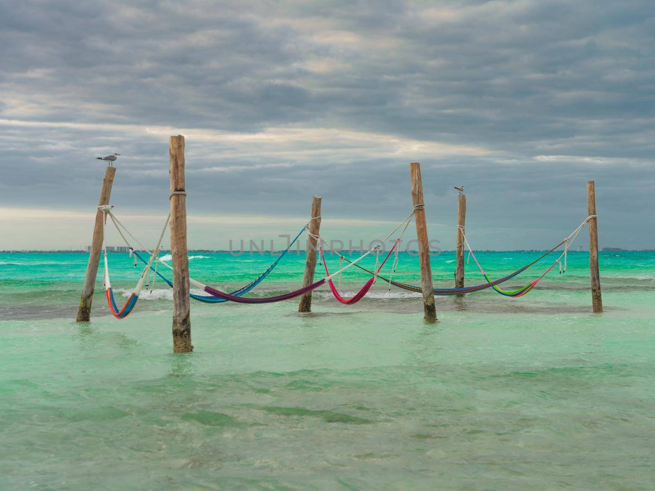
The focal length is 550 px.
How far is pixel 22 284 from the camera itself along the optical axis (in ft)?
82.9

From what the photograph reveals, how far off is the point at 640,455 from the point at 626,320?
341 inches

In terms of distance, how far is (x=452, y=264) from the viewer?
55086 millimetres

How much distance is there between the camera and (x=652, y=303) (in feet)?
51.5

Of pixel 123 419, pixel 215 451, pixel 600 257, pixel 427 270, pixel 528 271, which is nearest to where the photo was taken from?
pixel 215 451

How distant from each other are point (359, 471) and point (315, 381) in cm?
252

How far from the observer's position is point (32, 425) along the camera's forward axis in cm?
488

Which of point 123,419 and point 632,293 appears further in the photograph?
point 632,293

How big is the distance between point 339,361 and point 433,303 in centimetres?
422

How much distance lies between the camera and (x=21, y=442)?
445 centimetres

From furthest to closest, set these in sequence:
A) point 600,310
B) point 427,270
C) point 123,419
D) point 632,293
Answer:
point 632,293
point 600,310
point 427,270
point 123,419

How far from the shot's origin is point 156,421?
16.1 ft

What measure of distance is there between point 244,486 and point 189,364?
12.7 feet

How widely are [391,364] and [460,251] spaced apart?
9861 mm

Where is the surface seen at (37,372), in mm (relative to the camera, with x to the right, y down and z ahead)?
(-3614, 1581, 6942)

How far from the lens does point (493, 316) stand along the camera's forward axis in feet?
41.8

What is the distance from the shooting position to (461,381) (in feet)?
20.6

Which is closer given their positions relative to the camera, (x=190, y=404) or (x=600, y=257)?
(x=190, y=404)

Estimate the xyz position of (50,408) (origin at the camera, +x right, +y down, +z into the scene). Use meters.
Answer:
(-2.66, 1.57, 5.35)

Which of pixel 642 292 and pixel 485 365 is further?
pixel 642 292

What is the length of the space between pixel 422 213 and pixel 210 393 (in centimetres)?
593

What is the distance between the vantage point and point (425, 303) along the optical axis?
11237 millimetres

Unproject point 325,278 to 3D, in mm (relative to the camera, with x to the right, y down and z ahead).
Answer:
(-39, 655, 10853)
